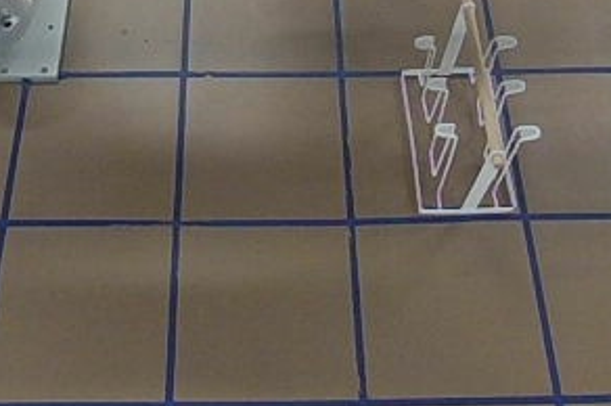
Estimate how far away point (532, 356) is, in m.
0.971
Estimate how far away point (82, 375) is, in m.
0.962
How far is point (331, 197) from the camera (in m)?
1.079
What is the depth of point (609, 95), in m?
1.152
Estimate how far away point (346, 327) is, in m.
0.990
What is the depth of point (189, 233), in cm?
105.2
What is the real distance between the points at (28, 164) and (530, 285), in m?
0.715
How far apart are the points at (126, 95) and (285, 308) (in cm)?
40.0
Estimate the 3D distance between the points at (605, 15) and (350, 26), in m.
0.407
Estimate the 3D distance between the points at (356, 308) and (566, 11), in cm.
60.0
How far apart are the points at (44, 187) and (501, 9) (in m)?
0.759
